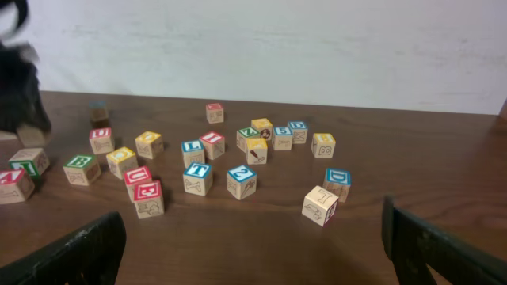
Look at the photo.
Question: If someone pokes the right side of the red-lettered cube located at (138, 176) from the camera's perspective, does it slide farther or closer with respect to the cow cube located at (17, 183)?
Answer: closer

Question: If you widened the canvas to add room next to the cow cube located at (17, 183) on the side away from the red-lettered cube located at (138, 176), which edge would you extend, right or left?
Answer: left

